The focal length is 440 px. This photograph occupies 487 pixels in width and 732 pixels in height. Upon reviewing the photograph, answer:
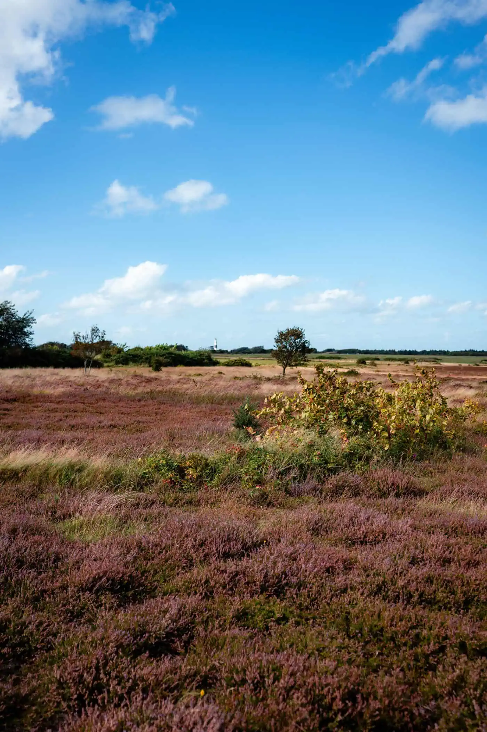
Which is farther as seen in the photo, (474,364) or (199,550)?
(474,364)

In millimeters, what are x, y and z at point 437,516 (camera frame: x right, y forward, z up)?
(2624, 6008, -2034)

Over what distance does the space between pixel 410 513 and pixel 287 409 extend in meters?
5.29

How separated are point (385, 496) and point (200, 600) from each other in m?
4.35

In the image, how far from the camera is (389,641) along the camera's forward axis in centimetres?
341

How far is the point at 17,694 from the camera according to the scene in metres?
2.89

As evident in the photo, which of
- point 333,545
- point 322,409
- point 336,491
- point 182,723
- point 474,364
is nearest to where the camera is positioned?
point 182,723

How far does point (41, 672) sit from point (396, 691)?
237 centimetres

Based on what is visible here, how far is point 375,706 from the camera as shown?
8.93 feet

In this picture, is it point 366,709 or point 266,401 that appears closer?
point 366,709

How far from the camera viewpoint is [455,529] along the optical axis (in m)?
5.55

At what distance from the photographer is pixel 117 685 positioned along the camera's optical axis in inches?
116

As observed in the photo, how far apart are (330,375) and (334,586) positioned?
25.5ft

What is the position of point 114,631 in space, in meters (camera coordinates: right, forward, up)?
(-0.97, 3.35, -2.01)

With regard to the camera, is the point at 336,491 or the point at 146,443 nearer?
the point at 336,491

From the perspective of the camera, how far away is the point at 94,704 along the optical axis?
283cm

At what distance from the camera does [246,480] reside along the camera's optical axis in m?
7.67

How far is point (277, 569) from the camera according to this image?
4.29 m

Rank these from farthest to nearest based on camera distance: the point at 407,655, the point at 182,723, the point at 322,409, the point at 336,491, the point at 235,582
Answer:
1. the point at 322,409
2. the point at 336,491
3. the point at 235,582
4. the point at 407,655
5. the point at 182,723

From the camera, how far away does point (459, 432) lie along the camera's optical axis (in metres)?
12.5

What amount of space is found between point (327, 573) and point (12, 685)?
2744mm

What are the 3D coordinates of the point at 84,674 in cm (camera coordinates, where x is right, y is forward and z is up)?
(-107, 298, -207)

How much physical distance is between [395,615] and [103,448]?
9.03 metres
